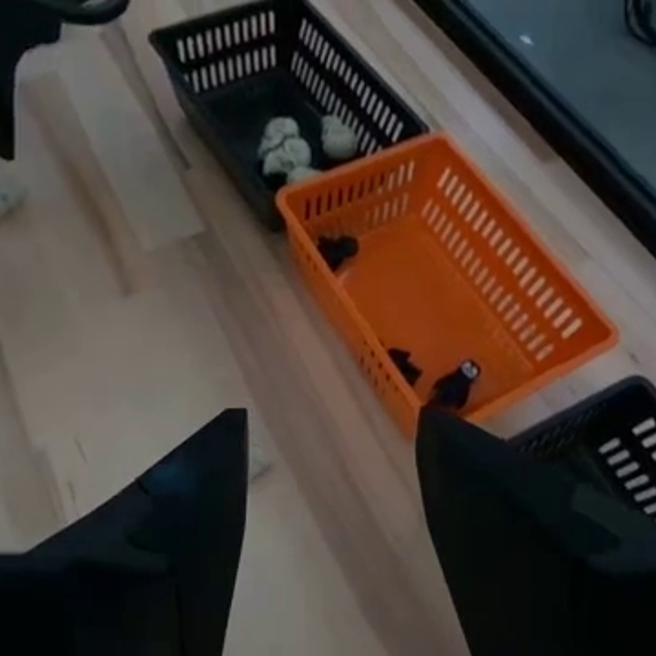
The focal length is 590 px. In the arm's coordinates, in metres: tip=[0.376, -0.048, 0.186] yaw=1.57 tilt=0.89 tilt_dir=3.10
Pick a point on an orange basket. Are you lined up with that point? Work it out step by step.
Orange basket: at (456, 292)
Where the gripper would land if it went straight down: (276, 583)
Error right in the picture ≈ 0.109 m
Error up in the picture ≈ 0.162 m
Picture right, in the arm's axes = (cos(yaw), sin(yaw)) = (cos(1.57), sin(1.57)) = (0.001, 1.000)
Picture up, in the arm's axes = (-sin(yaw), cos(yaw)) = (-1.000, 0.001)
Move = error right × picture right + error up × picture up = 0.109 × (0.001, 1.000) + 0.162 × (-1.000, 0.001) = (-0.162, 0.109) m
Goal = tip + move = (0.376, -0.048) + (-0.162, 0.109) = (0.214, 0.061) m
Distance to move = √((-0.162)² + 0.109²) = 0.195 m
Lined up (within 0.02 m)? 0.195 ≥ 0.02, so no
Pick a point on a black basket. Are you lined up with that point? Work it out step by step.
Black basket: at (261, 64)
Where the gripper would land if it went straight down: (276, 583)
Error right in the picture ≈ -0.011 m
Error up in the picture ≈ 0.345 m
Picture right, in the arm's axes = (cos(yaw), sin(yaw)) = (cos(1.57), sin(1.57)) = (0.001, 1.000)
Picture up, in the arm's axes = (-sin(yaw), cos(yaw)) = (-1.000, 0.001)
Move = error right × picture right + error up × picture up = -0.011 × (0.001, 1.000) + 0.345 × (-1.000, 0.001) = (-0.345, -0.011) m
Goal = tip + move = (0.376, -0.048) + (-0.345, -0.011) = (0.031, -0.059) m
Distance to move = √((-0.345)² + (-0.011)²) = 0.345 m
Lined up (within 0.02 m)? 0.345 ≥ 0.02, so no
